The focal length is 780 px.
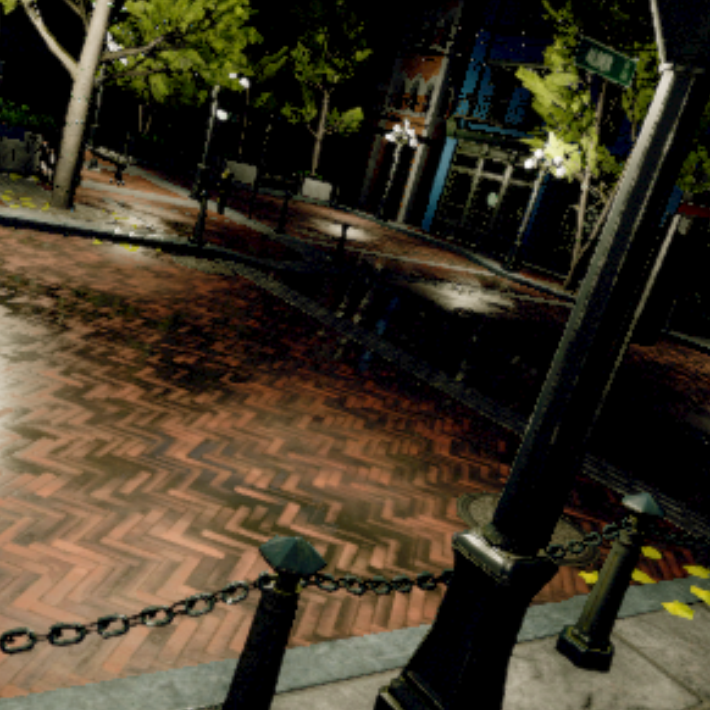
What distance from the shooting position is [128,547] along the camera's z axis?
3881mm

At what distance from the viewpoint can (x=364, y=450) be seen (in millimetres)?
6272

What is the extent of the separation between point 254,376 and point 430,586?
4.74 m

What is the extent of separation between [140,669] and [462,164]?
30.1 m

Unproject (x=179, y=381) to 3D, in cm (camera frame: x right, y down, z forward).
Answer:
(-153, 26, 668)

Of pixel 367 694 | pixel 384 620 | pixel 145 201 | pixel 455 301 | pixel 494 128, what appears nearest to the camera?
pixel 367 694

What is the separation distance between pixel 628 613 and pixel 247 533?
2207mm

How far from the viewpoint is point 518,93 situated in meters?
29.7

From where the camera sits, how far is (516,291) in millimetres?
20542

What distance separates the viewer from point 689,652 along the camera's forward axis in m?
4.16

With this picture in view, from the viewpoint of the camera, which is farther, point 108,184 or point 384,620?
point 108,184

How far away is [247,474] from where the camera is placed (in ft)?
17.0

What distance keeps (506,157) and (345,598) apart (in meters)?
27.6

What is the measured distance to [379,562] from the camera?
4481 mm

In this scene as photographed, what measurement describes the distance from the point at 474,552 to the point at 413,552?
2.13 m

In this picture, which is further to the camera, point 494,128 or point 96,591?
point 494,128

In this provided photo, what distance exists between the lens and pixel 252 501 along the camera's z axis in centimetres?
481

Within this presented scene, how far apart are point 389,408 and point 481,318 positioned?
24.6ft

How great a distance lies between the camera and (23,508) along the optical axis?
397cm

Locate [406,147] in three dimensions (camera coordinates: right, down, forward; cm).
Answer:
(202, -853, 3474)

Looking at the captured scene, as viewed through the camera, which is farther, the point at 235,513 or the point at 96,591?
the point at 235,513

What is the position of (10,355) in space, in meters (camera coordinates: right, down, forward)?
(-2.80, 0.02, 6.19)

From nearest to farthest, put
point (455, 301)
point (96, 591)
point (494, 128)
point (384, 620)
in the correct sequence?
point (96, 591) < point (384, 620) < point (455, 301) < point (494, 128)
